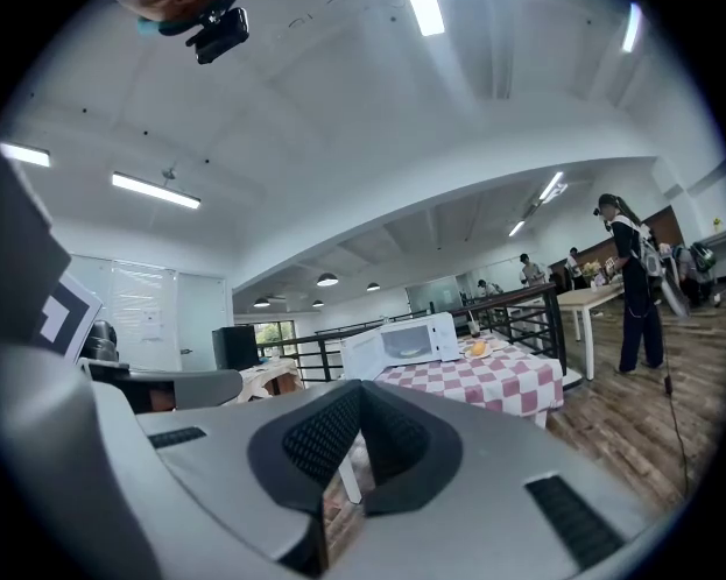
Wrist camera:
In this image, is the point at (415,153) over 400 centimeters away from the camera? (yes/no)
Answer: no
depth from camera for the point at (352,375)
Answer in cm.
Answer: Roughly 70.0 centimeters.
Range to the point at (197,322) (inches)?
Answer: It's 91.7 inches away.
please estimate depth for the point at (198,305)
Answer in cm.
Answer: Looks like 240.1 centimeters.
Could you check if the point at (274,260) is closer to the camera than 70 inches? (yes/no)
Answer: no
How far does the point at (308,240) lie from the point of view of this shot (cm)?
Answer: The depth is 226.4 centimeters.
